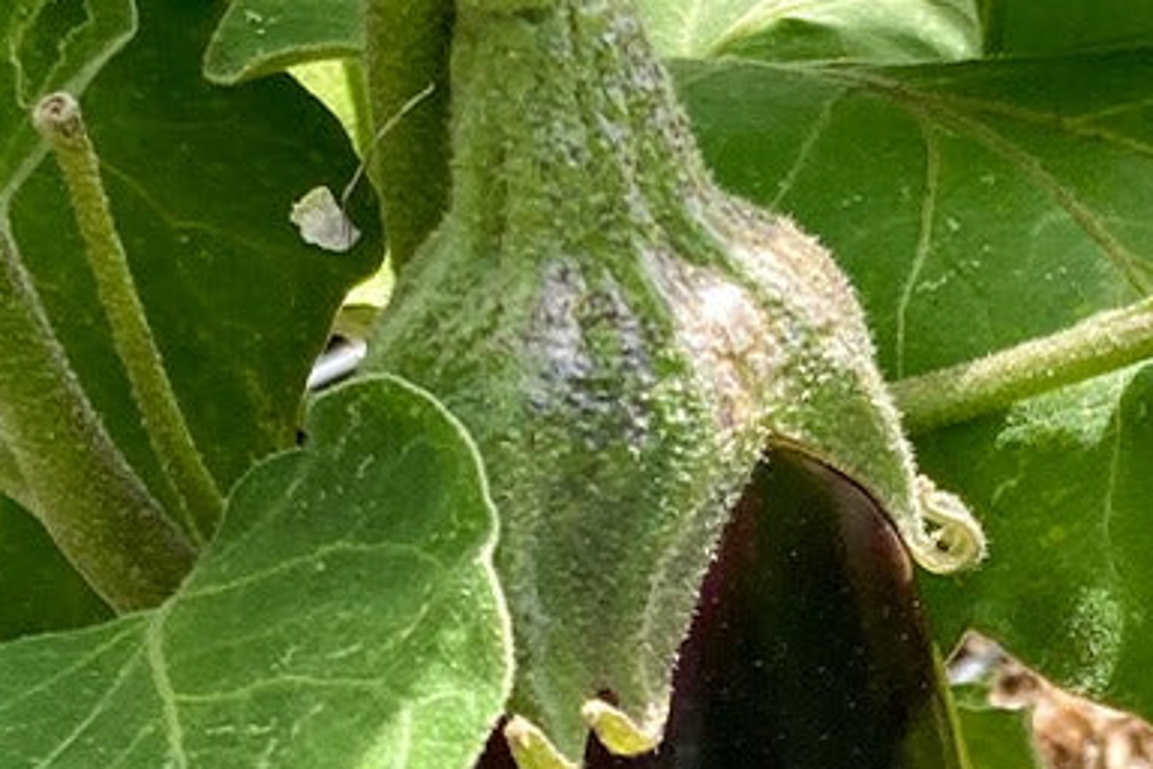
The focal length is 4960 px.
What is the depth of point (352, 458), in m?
0.567
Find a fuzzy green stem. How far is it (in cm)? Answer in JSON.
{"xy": [127, 313], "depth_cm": 62.4}
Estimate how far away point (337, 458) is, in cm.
57.1
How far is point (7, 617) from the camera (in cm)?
72.3
